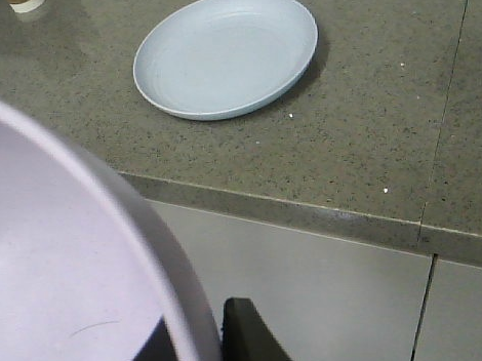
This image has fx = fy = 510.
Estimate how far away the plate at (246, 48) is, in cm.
59.9
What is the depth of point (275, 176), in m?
0.513
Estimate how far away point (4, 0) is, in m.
0.891
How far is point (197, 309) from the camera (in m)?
0.096
